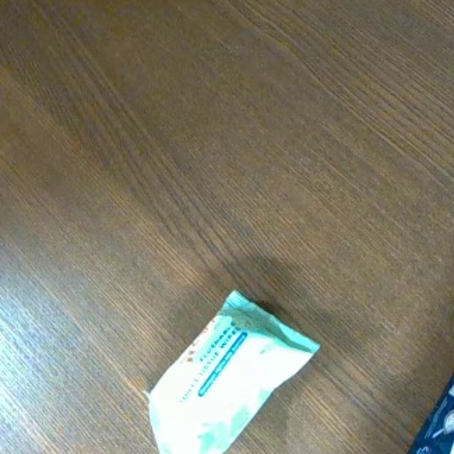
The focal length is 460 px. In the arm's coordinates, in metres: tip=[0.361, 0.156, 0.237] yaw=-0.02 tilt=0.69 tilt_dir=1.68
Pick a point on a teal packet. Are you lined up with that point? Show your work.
Teal packet: pixel (246, 354)
Where the gripper would land if lowered straight down: (275, 326)
Error right in the picture ≈ -0.018 m
Error up in the picture ≈ -0.017 m
Picture right, in the arm's axes = (cos(yaw), sin(yaw)) = (cos(-0.02), sin(-0.02)) = (1.000, -0.020)
Picture up, in the arm's axes = (-sin(yaw), cos(yaw)) = (0.020, 1.000)
Move = error right × picture right + error up × picture up = -0.018 × (1.000, -0.020) + (-0.017) × (0.020, 1.000) = (-0.018, -0.017) m
Goal = tip + move = (0.361, 0.156) + (-0.018, -0.017) = (0.343, 0.139) m
Length of the move = √((-0.018)² + (-0.017)²) = 0.025 m
Lined up (within 0.02 m)? 0.025 ≥ 0.02, so no
